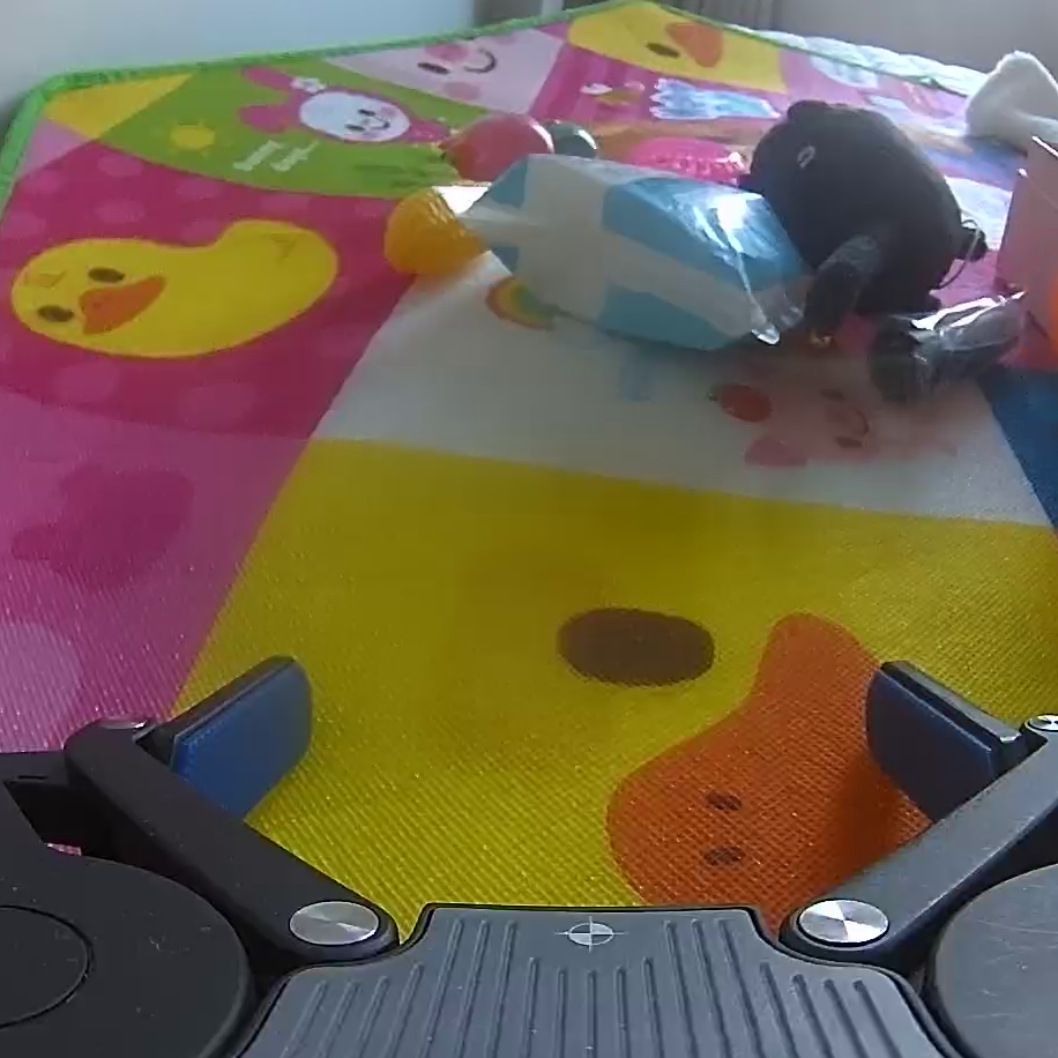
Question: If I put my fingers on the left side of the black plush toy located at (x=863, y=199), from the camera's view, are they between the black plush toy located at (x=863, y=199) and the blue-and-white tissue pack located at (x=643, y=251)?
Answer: yes

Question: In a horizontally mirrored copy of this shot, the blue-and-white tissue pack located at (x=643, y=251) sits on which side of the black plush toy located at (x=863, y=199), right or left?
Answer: right

